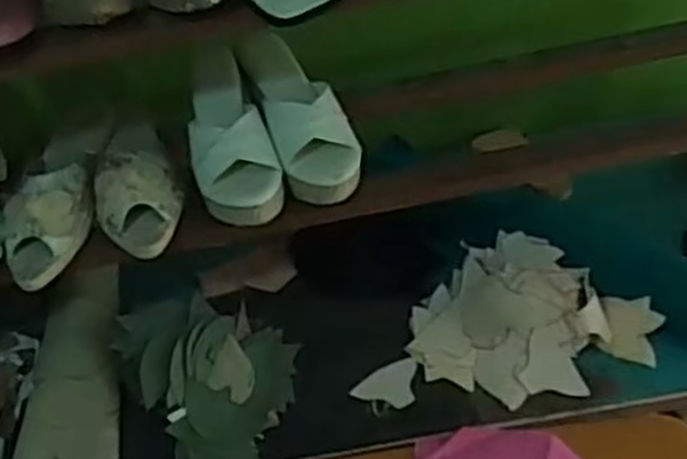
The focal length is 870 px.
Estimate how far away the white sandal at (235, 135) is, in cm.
90.4
